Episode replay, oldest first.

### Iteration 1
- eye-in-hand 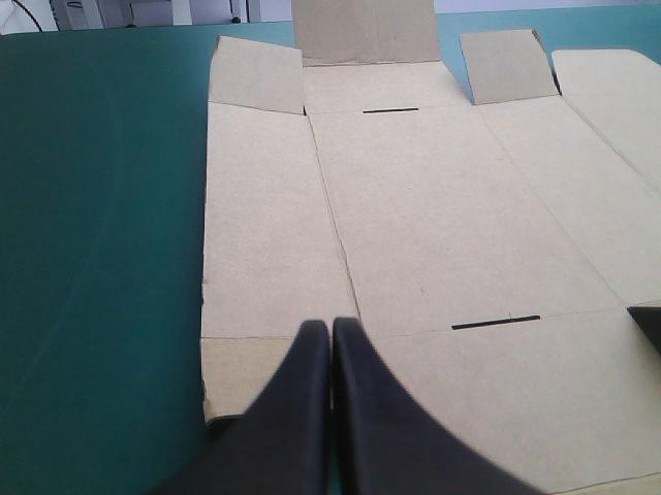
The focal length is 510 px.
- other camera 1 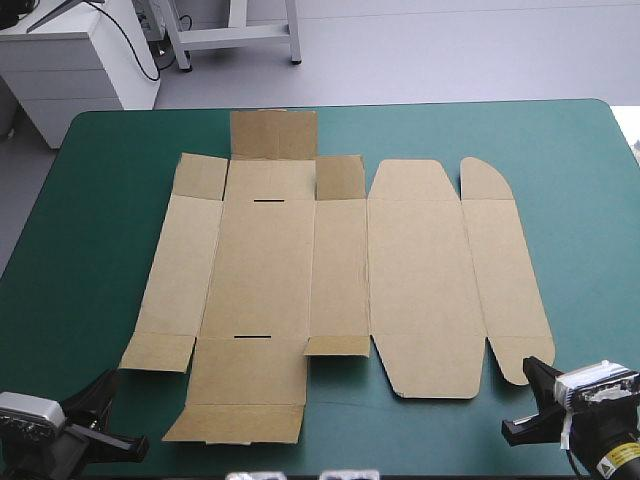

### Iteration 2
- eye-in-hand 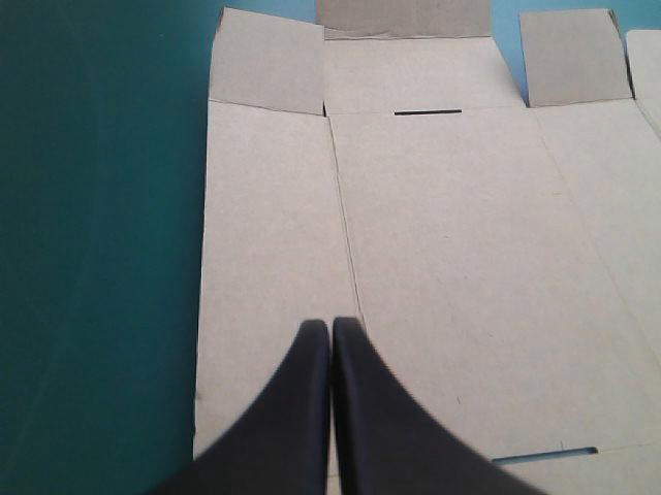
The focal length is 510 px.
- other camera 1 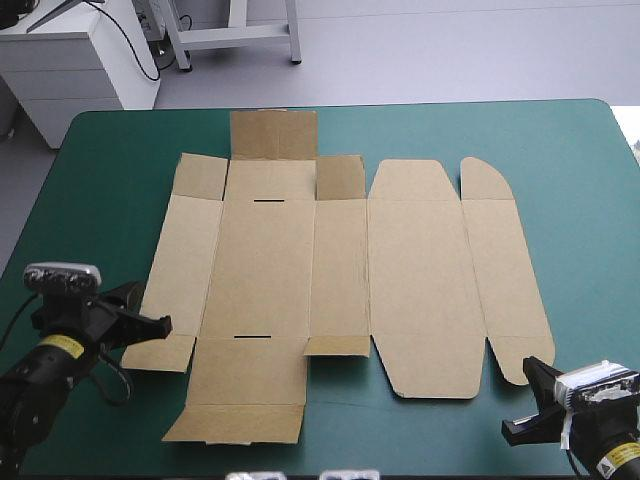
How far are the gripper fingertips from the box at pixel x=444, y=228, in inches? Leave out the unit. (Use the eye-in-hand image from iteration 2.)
9.6
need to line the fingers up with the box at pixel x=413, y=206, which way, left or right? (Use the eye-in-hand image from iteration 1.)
right
